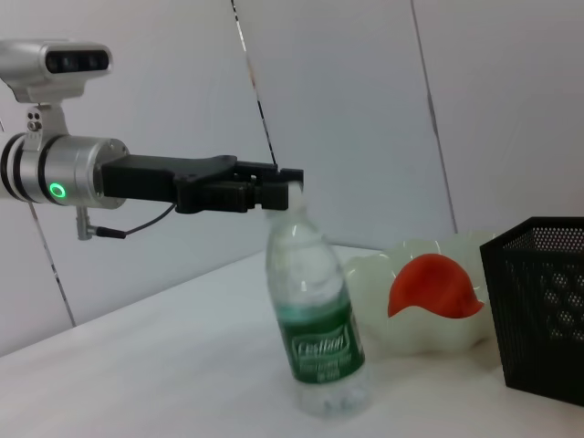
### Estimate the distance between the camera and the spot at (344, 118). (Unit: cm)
81.1

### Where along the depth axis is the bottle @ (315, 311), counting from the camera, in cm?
40.1

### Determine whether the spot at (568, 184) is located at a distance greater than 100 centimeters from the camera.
No

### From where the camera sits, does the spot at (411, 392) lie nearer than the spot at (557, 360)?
No

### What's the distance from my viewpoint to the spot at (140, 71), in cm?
88.0

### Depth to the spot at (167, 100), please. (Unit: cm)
90.6

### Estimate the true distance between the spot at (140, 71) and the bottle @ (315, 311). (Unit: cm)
62.4

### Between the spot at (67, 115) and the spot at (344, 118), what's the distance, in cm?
41.2

